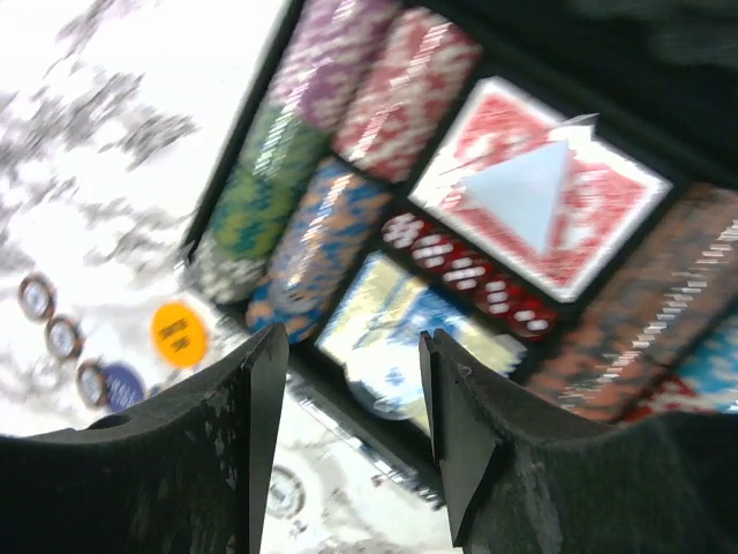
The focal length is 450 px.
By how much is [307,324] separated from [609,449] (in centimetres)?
21.9

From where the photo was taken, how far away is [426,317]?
0.23 meters

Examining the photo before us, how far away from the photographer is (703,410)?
180 mm

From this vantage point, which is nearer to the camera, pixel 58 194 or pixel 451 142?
pixel 451 142

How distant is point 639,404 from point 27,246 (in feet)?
1.48

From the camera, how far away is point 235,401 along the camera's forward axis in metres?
0.10

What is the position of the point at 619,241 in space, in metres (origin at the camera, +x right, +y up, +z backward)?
(0.109, 0.017, -0.197)

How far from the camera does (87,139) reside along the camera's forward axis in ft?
1.08

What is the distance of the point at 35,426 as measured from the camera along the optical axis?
416 mm

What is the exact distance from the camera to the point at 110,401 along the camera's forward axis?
0.37 meters

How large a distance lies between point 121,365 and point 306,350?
0.20m

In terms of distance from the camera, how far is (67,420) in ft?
1.31

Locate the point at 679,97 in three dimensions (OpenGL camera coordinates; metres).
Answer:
(0.114, 0.068, -0.166)

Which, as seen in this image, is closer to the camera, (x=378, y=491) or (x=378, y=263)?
(x=378, y=263)

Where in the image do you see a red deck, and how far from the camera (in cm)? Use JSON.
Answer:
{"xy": [592, 238], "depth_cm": 20.1}

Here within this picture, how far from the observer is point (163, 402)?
87 millimetres

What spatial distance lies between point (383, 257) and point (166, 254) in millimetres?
176
